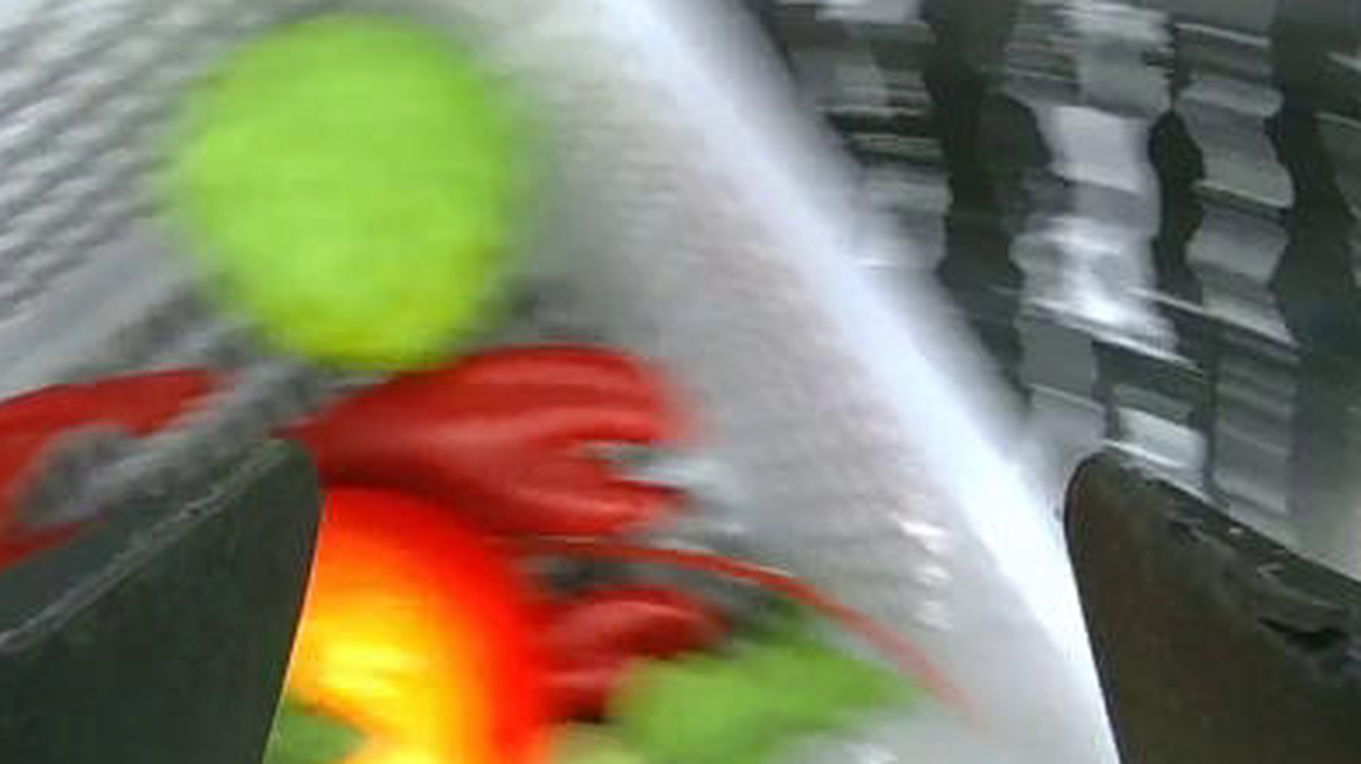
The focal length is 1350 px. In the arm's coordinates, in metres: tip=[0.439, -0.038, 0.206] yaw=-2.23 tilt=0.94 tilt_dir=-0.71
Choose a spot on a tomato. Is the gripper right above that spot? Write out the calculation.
Tomato: pixel (416, 682)
Spot straight below the gripper: (653, 448)
Error right in the picture ≈ -0.044 m
Error up in the picture ≈ -0.041 m
Picture right, in the arm's axes = (cos(yaw), sin(yaw)) = (cos(-2.23), sin(-2.23)) = (-0.612, -0.790)
Picture up, in the arm's axes = (-sin(yaw), cos(yaw)) = (0.790, -0.612)
Move = error right × picture right + error up × picture up = -0.044 × (-0.612, -0.790) + (-0.041) × (0.790, -0.612) = (-0.005, 0.060) m
New position = tip + move = (0.439, -0.038) + (-0.005, 0.060) = (0.434, 0.022) m
Distance to move = √((-0.005)² + 0.060²) = 0.060 m
Lined up (within 0.02 m)? 0.060 ≥ 0.02, so no
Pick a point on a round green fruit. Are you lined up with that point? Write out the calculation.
Round green fruit: pixel (343, 184)
Spot straight below the gripper: (653, 448)
Error right in the picture ≈ -0.062 m
Error up in the picture ≈ 0.052 m
Picture right, in the arm's axes = (cos(yaw), sin(yaw)) = (cos(-2.23), sin(-2.23)) = (-0.612, -0.790)
Picture up, in the arm's axes = (-sin(yaw), cos(yaw)) = (0.790, -0.612)
Move = error right × picture right + error up × picture up = -0.062 × (-0.612, -0.790) + 0.052 × (0.790, -0.612) = (0.079, 0.017) m
New position = tip + move = (0.439, -0.038) + (0.079, 0.017) = (0.518, -0.021) m
Distance to move = √(0.079² + 0.017²) = 0.081 m
Lined up (within 0.02 m)? 0.081 ≥ 0.02, so no
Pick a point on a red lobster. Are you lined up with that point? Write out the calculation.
Red lobster: pixel (478, 444)
Spot straight below the gripper: (653, 448)
Error right in the picture ≈ -0.038 m
Error up in the picture ≈ 0.001 m
Picture right, in the arm's axes = (cos(yaw), sin(yaw)) = (cos(-2.23), sin(-2.23)) = (-0.612, -0.790)
Picture up, in the arm's axes = (-sin(yaw), cos(yaw)) = (0.790, -0.612)
Move = error right × picture right + error up × picture up = -0.038 × (-0.612, -0.790) + 0.001 × (0.790, -0.612) = (0.024, 0.029) m
New position = tip + move = (0.439, -0.038) + (0.024, 0.029) = (0.463, -0.009) m
Distance to move = √(0.024² + 0.029²) = 0.038 m
Lined up (within 0.02 m)? 0.038 ≥ 0.02, so no
